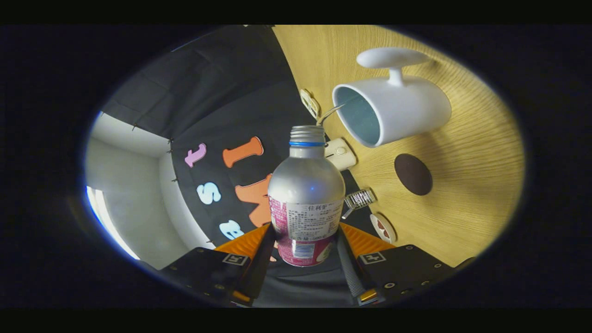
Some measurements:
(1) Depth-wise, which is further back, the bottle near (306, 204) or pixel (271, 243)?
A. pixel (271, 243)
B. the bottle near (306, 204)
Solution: A
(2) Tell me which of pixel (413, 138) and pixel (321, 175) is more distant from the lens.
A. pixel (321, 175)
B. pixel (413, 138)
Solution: B
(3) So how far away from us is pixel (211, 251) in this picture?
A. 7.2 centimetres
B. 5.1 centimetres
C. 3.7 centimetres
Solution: A
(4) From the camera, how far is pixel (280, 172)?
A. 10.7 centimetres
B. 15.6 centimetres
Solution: A
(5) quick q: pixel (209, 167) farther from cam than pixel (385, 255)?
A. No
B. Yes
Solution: B
